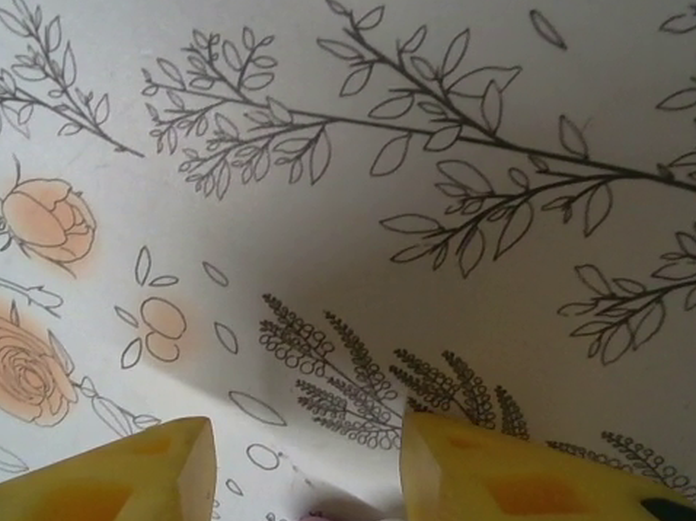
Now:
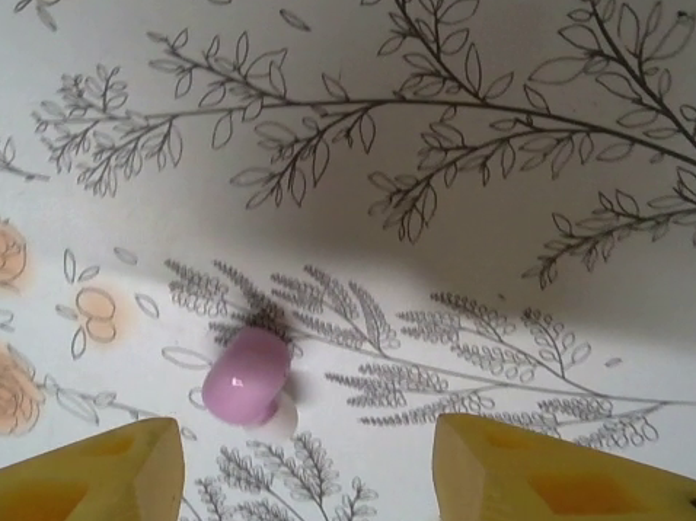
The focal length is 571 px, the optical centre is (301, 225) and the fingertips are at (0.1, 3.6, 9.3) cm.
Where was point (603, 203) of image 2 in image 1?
out of view
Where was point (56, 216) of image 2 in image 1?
[141, 203]
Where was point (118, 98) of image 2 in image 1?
[261, 77]
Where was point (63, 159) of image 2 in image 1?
[168, 137]
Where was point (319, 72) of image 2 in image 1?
[558, 111]
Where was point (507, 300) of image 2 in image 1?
out of view
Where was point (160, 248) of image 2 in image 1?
[262, 277]
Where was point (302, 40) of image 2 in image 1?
[549, 60]
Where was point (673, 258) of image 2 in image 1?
out of view
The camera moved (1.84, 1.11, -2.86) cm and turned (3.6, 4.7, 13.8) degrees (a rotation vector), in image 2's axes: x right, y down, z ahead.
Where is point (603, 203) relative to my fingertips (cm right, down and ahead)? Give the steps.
Match in image 1: out of view, so can't triangulate
Depth by eye ≈ 10.2 cm
Right of the camera = (x - centre x) × depth / focal length = (603 - 301) × 10.2 / 571 = 5.4 cm
Down from the camera = (y - centre y) × depth / focal length = (203 - 225) × 10.2 / 571 = -0.4 cm
Offset = (right, down, depth) - fingertips = (5.4, -0.4, 10.2) - (0.1, 3.6, 9.3) = (5.3, -4.0, 0.9) cm
Between the fingers? no
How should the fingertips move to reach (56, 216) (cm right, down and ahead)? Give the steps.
Match in image 1: (141, 203)
Lens distortion: small
With the camera's turn undone = (141, 203) rotated by (-3.6, -4.7, -13.8) degrees = (93, 284)
Parallax in y = 284 - 216 = 68 px
Pixels from centre = 284 - 225 = 59 px
Depth = (focal length × move down - pixels from centre × move ahead) / parallax = (571 × 1.11 - 59 × (-2.86)) / 68 = (633.81 - (-168.74)) / 68 = 802.55 / 68 = 11.8 cm
Right of the camera = (x - centre x) × depth / focal length = (56 - 301) × 11.8 / 571 = -5.1 cm
Down from the camera = (y - centre y) × depth / focal length = (216 - 225) × 11.8 / 571 = -0.2 cm
Offset = (right, down, depth) - fingertips = (-5.1, -0.2, 11.8) - (0.1, 3.6, 9.3) = (-5.2, -3.8, 2.5) cm
Between the fingers? no
